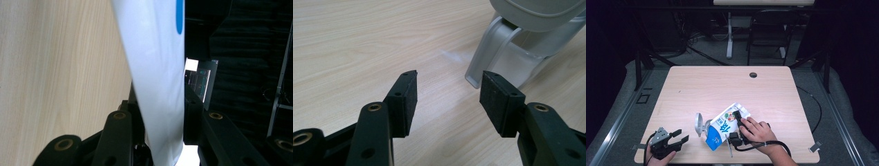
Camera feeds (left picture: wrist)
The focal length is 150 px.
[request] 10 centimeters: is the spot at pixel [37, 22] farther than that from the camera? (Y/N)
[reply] Y
